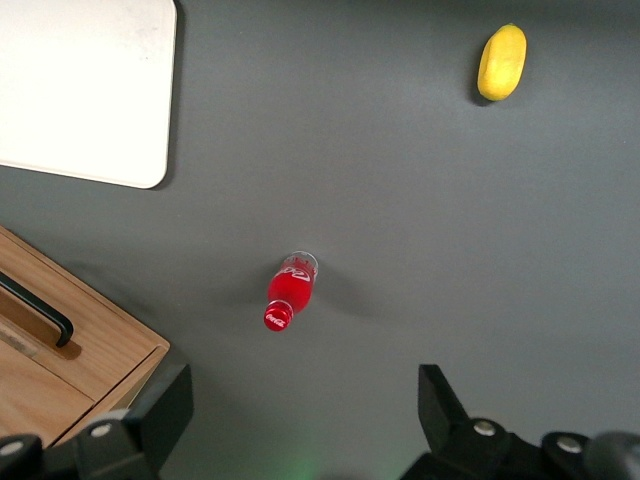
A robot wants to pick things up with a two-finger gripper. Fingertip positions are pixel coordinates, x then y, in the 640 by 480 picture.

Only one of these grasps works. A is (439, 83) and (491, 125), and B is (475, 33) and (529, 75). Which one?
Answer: B

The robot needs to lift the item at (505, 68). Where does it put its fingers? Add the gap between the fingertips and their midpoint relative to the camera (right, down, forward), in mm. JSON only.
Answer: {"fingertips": [[471, 55], [524, 74]], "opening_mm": 74, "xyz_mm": [223, -226, 491]}

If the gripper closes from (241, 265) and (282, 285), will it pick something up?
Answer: No

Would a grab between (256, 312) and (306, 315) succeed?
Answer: Yes

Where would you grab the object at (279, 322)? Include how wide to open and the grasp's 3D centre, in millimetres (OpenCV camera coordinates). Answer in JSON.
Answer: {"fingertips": [[260, 299], [302, 316]], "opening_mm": 50, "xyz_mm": [-48, 75, 427]}

